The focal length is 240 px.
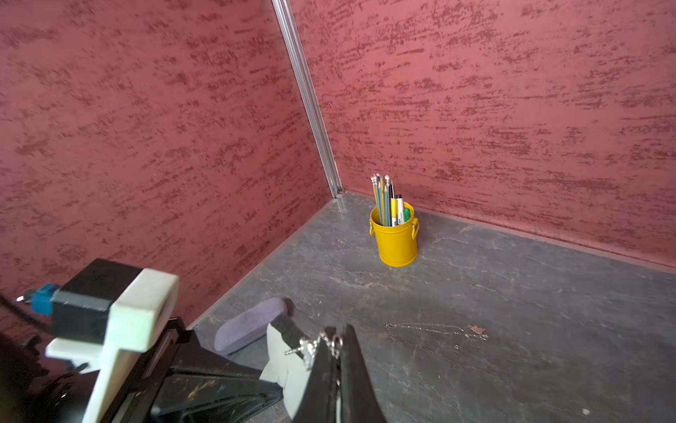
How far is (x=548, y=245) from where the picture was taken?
489mm

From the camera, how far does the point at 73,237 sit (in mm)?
465

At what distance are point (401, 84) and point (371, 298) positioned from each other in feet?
1.507

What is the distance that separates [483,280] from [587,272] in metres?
0.170

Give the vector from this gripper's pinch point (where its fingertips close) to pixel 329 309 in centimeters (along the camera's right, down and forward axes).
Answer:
(-1.0, 15.9, 42.6)

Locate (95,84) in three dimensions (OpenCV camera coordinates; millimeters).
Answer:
(-448, -213, 444)

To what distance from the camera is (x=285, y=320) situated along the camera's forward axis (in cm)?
17.5

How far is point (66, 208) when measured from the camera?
451 mm

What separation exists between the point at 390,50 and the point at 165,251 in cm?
69.1

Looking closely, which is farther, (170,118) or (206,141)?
(206,141)

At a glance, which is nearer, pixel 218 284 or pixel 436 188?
pixel 436 188

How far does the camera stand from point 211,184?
2.050ft

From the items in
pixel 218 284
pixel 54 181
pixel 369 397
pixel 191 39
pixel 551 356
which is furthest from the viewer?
pixel 218 284

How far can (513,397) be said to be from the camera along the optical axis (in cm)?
33.1

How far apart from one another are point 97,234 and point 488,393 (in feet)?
2.470

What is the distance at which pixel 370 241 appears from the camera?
2.120 feet

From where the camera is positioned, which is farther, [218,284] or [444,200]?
[218,284]

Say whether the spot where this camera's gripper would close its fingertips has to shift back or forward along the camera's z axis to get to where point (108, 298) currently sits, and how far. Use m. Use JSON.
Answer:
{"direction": "forward", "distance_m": 0.024}

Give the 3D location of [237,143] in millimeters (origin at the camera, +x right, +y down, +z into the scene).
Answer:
(-265, -163, 651)

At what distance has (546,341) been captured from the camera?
1.209ft

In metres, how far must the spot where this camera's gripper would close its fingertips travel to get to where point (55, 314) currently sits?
0.136

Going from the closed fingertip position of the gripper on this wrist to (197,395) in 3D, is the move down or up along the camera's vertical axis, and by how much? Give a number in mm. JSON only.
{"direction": "down", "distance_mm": 64}

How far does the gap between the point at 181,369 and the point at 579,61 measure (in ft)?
1.949

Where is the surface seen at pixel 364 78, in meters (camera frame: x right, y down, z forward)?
(0.080, -0.310, 0.612)

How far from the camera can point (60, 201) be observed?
442 millimetres

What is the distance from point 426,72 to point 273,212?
0.560 meters

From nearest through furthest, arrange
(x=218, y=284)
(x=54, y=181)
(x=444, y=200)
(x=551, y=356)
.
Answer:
(x=551, y=356), (x=54, y=181), (x=444, y=200), (x=218, y=284)
